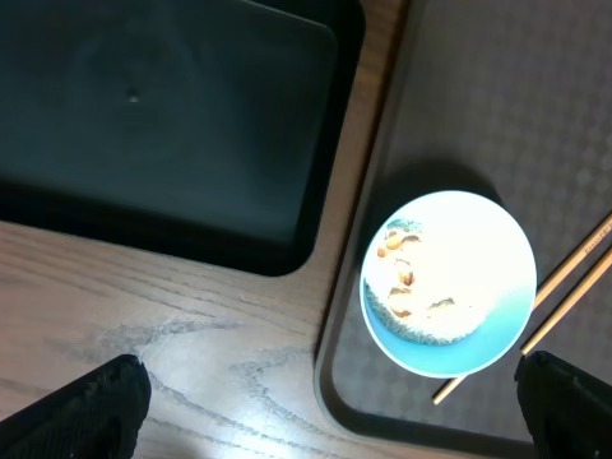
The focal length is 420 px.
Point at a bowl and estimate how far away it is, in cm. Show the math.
Pixel: (448, 283)
Endpoints: (384, 222), (509, 346)
Apparent size = √((509 − 384)² + (346 − 222)²) = 176 px
Actual size ≈ 11.8 cm
Depth = focal length × actual size / apparent size = 420 × 11.8 / 176 = 28.2 cm
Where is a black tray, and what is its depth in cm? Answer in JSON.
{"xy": [110, 115], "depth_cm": 26.9}
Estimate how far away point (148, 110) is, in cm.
27.3
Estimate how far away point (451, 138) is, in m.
0.308
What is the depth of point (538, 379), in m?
0.084
